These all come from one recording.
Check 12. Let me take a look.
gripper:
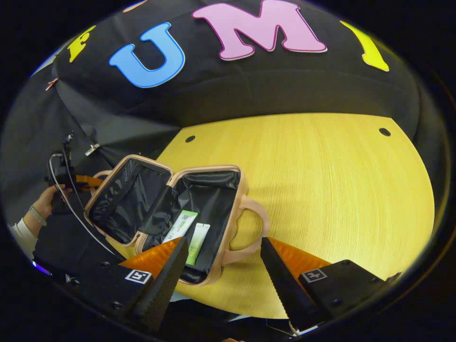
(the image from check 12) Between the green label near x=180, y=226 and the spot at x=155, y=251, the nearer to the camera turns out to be the spot at x=155, y=251.
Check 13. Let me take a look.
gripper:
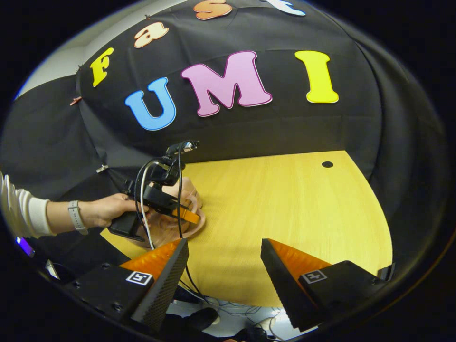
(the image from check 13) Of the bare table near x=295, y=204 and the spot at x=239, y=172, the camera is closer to the bare table near x=295, y=204.
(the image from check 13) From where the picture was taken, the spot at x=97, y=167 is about 77.5 cm away.
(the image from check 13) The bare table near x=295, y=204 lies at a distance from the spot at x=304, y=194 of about 6.8 cm.
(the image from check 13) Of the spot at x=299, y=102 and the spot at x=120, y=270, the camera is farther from the spot at x=299, y=102.
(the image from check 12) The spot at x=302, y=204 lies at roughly 31.9 cm from the camera.
